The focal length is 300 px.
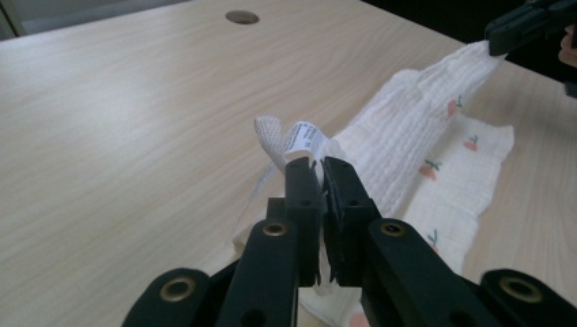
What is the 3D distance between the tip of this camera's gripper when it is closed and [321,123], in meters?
0.184

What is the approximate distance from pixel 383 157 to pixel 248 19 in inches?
13.17

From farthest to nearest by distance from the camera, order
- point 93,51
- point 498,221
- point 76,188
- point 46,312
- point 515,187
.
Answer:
point 93,51
point 515,187
point 498,221
point 76,188
point 46,312

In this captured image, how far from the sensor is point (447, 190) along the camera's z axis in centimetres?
25.0

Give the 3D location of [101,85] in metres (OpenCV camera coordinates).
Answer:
(-0.177, -0.074, 0.279)

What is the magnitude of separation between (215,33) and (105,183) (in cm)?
25.6

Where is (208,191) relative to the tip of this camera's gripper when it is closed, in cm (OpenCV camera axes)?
(-6.8, 1.4, 10.3)

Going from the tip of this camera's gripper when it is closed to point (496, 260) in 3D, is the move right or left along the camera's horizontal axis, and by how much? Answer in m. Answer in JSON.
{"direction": "right", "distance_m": 0.139}

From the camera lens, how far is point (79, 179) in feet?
0.677

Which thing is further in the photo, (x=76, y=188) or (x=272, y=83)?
(x=272, y=83)

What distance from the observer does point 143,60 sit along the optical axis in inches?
12.44

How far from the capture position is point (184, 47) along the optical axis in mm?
347

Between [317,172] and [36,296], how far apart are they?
6.55 inches

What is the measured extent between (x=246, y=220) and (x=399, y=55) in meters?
0.349

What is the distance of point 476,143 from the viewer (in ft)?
0.990

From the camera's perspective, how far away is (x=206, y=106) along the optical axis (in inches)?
11.00

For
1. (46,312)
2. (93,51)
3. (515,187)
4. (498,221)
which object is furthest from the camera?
(93,51)

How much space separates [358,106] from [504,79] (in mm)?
260

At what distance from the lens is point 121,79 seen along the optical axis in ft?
0.947

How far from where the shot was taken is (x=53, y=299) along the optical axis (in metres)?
0.155

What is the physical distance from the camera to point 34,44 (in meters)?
0.308

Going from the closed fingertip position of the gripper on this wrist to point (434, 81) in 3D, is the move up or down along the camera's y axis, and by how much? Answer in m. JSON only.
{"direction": "up", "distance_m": 0.077}

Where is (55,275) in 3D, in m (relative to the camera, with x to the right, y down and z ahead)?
(-0.129, 0.063, 0.163)

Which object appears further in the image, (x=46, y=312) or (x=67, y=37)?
(x=67, y=37)

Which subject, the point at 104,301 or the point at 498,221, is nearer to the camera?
the point at 104,301

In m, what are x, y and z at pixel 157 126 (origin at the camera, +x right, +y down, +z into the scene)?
(-0.112, -0.032, 0.253)

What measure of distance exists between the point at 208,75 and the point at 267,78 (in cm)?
6.3
